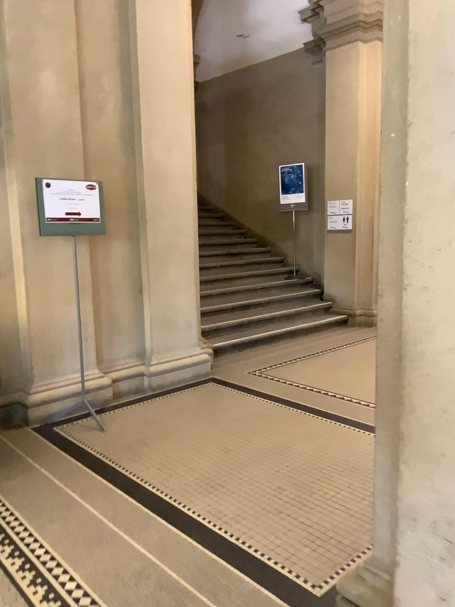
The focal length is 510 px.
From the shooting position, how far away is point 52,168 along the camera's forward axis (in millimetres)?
3867

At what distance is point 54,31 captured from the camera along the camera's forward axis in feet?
12.4

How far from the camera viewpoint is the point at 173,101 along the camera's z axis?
448cm

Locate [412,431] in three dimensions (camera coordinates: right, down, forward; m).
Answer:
(0.50, 0.36, 1.39)

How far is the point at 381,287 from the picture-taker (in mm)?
1646

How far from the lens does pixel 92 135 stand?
413cm

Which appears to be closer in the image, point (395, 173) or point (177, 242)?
point (395, 173)

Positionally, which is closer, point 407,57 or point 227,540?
point 407,57

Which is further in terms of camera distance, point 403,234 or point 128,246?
point 128,246

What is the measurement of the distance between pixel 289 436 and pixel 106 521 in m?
1.44

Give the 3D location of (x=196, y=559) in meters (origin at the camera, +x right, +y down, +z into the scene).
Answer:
(-0.14, 1.13, 2.22)

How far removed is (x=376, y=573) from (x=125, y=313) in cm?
325

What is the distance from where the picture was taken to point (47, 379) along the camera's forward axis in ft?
13.0

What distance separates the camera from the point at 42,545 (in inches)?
92.5

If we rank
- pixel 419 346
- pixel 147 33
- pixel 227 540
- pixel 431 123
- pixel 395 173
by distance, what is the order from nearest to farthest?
pixel 431 123 → pixel 419 346 → pixel 395 173 → pixel 227 540 → pixel 147 33

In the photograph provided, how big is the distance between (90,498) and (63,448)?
2.45 ft

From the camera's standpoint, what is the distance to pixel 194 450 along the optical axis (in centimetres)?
332

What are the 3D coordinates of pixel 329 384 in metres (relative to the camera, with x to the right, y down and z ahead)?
(0.92, 0.75, 4.64)

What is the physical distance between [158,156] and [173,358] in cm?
184

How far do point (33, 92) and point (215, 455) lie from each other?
289 centimetres

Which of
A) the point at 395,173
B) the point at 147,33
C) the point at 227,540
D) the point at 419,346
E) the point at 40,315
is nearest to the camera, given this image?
the point at 419,346

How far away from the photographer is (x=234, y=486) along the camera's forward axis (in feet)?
9.34

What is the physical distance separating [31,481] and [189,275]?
243cm
